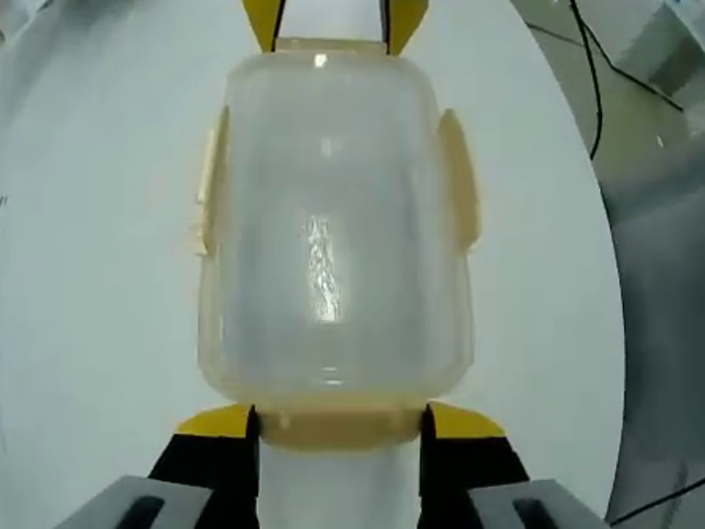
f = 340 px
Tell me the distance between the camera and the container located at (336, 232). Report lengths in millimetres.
176
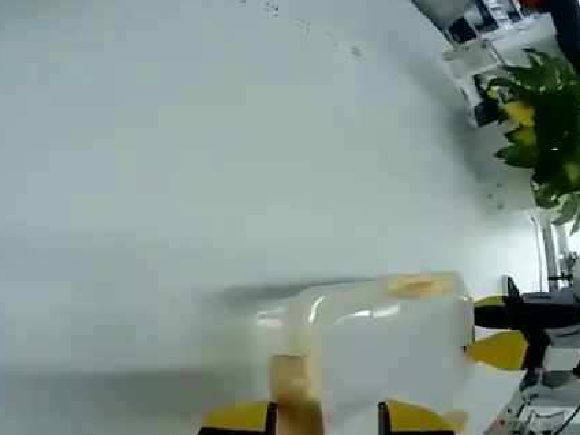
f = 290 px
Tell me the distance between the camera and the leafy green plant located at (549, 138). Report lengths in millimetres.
335
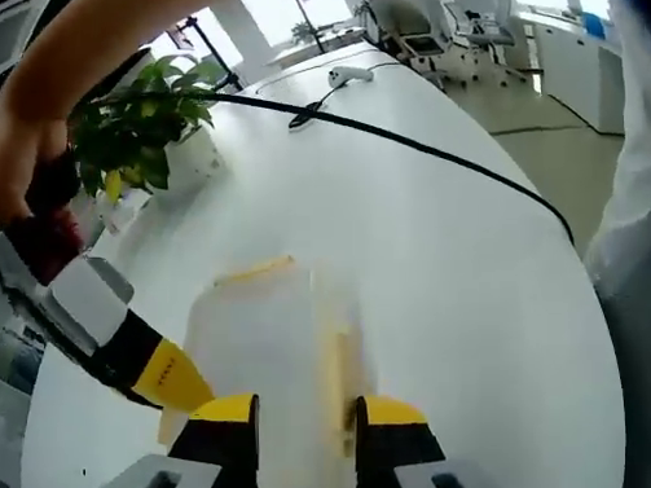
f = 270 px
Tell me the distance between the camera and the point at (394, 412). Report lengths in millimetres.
88
